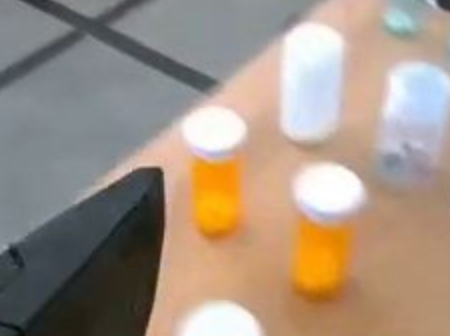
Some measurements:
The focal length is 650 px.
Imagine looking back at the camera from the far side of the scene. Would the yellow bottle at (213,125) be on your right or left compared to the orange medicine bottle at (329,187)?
right

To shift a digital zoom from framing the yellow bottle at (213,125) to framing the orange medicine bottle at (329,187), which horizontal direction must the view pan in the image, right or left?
right

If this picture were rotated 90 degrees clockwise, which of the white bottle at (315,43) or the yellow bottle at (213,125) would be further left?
the yellow bottle

